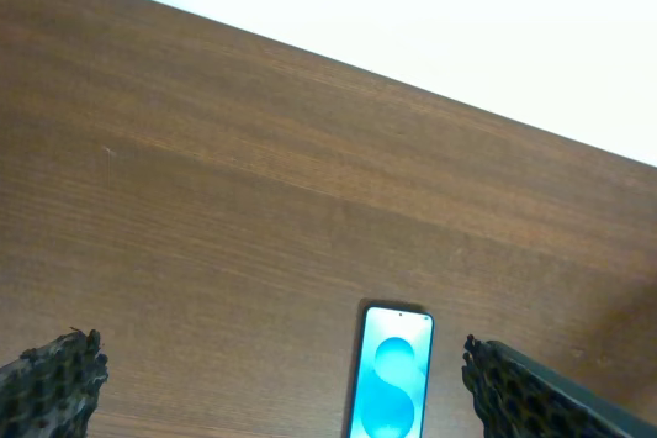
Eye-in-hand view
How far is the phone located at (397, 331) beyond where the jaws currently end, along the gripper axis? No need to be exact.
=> I'd say 247 mm.
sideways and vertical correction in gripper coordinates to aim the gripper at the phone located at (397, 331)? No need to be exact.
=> Move the gripper 107 mm right and 214 mm down.
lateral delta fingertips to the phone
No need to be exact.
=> My estimate is 107 mm right.
